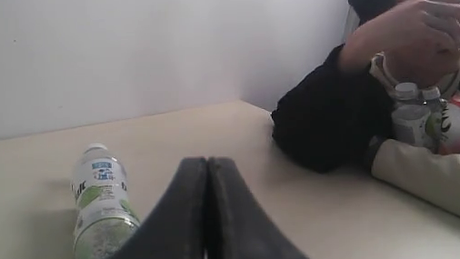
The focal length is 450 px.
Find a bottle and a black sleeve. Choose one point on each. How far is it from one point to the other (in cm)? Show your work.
Bottle: pixel (108, 222), depth ~ 45.3 cm
Black sleeve: pixel (328, 118), depth ~ 77.1 cm
Offset in the image plane ~ 31.6 cm
Depth offset = 77.1 - 45.3 = 31.8 cm
Straight-line distance = sqrt(offset in the image plane**2 + depth offset**2) = sqrt(31.6**2 + 31.8**2) = 44.8 cm
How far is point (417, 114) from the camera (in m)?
0.77
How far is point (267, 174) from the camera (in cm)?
77.8
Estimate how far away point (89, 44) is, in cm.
81.8
